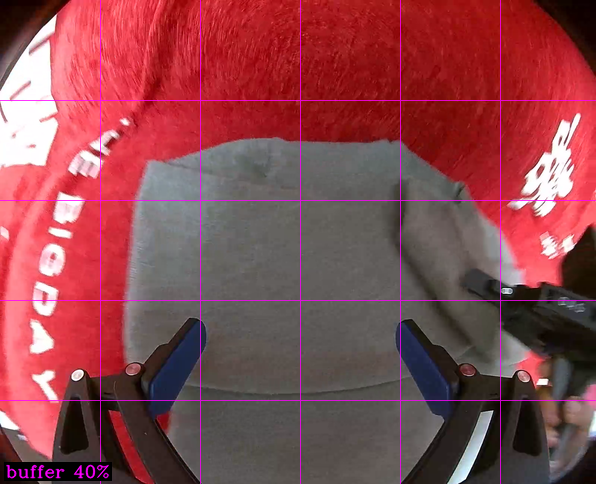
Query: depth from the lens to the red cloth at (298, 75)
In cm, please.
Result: Roughly 13.5 cm
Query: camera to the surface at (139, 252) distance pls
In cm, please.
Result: Roughly 12.1 cm
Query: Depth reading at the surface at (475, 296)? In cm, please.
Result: Roughly 15.0 cm
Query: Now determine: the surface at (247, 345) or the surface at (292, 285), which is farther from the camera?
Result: The surface at (292, 285)
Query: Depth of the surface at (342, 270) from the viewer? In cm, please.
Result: Roughly 15.8 cm
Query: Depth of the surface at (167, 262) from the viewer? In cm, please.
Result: Roughly 12.4 cm
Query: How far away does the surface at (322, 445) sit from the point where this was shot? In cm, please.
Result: Roughly 11.3 cm
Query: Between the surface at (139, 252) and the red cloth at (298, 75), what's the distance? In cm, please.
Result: Roughly 16.8 cm
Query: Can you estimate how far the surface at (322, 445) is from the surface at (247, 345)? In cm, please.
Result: Roughly 9.1 cm
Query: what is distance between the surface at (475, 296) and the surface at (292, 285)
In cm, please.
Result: Roughly 15.8 cm
